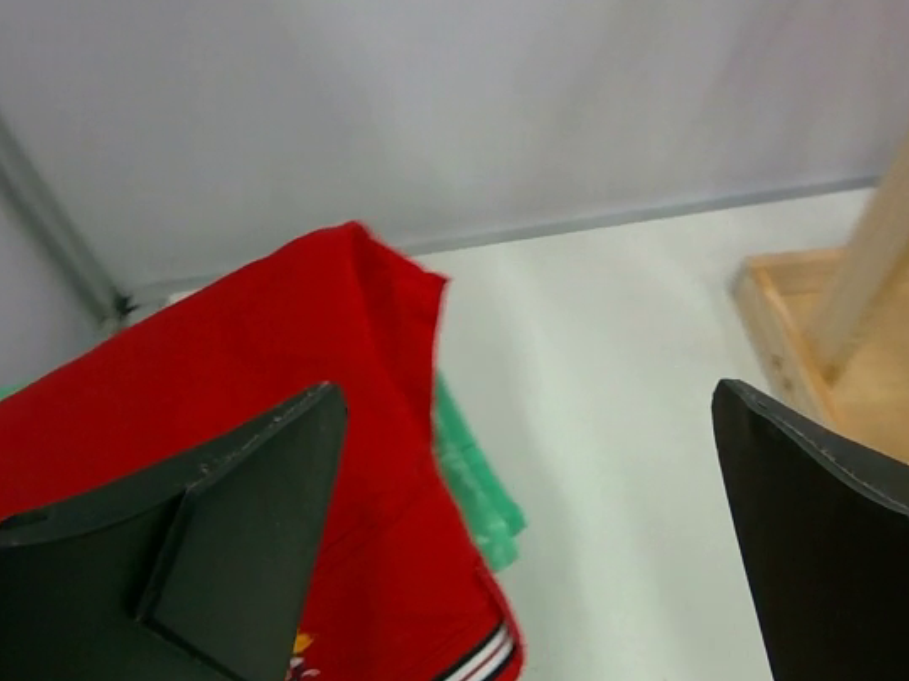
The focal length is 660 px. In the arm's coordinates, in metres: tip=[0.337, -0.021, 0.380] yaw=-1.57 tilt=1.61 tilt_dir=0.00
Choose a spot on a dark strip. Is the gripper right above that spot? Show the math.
Dark strip: at (491, 634)
Spot straight below the gripper: (526, 667)
Offset right in the image ≈ -0.016 m
Offset up in the image ≈ 0.010 m
Image right, in the arm's axes = (cos(yaw), sin(yaw)) = (cos(-1.57), sin(-1.57)) = (0.001, -1.000)
Image up, in the arm's axes = (-sin(yaw), cos(yaw)) = (1.000, 0.001)
Move = offset right × image right + offset up × image up = -0.016 × (0.001, -1.000) + 0.010 × (1.000, 0.001) = (0.010, 0.016) m
New position = tip + move = (0.337, -0.021) + (0.010, 0.016) = (0.347, -0.005) m
Distance to move = √(0.010² + 0.016²) = 0.019 m
Lined up (within 0.02 m)? 0.019 < 0.02, so yes
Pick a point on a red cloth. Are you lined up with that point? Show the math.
Red cloth: at (405, 607)
Spot straight below the gripper: (526, 667)
Offset right in the image ≈ -0.055 m
Offset up in the image ≈ 0.017 m
Image right, in the arm's axes = (cos(yaw), sin(yaw)) = (cos(-1.57), sin(-1.57)) = (0.001, -1.000)
Image up, in the arm's axes = (-sin(yaw), cos(yaw)) = (1.000, 0.001)
Move = offset right × image right + offset up × image up = -0.055 × (0.001, -1.000) + 0.017 × (1.000, 0.001) = (0.017, 0.055) m
New position = tip + move = (0.337, -0.021) + (0.017, 0.055) = (0.354, 0.034) m
Distance to move = √(0.017² + 0.055²) = 0.058 m
Lined up (within 0.02 m)? 0.058 ≥ 0.02, so no
